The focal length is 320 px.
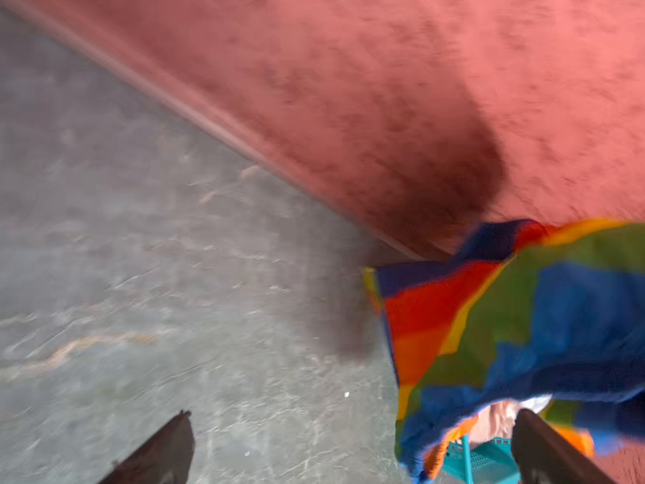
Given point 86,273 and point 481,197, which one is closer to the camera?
point 86,273

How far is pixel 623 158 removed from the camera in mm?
423

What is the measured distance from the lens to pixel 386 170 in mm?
521

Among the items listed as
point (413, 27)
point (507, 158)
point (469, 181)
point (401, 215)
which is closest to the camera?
point (413, 27)

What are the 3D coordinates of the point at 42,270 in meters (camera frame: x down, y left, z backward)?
(0.024, 0.241, -0.305)

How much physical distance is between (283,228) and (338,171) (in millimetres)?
133

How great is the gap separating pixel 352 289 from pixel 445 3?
0.40 meters

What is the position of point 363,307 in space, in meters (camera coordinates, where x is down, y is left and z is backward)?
(0.110, -0.076, -0.569)

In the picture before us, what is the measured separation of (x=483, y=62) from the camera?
33.9 centimetres

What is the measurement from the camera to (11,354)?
0.920ft

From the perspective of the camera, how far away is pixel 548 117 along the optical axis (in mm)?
385

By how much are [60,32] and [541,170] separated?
627 millimetres

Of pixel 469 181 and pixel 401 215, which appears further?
pixel 401 215

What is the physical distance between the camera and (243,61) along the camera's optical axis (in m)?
0.39

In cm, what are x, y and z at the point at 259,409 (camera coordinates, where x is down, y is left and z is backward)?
(19.0, 7.4, -39.9)

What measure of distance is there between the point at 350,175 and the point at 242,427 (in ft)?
1.23

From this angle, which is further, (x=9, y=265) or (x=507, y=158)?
(x=507, y=158)

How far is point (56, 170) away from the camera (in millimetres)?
331

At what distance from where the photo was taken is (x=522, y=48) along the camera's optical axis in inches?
12.53

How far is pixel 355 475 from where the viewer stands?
467mm

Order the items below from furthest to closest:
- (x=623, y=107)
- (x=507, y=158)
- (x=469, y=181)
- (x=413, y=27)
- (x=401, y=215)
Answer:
1. (x=401, y=215)
2. (x=469, y=181)
3. (x=507, y=158)
4. (x=623, y=107)
5. (x=413, y=27)

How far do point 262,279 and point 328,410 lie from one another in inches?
7.97
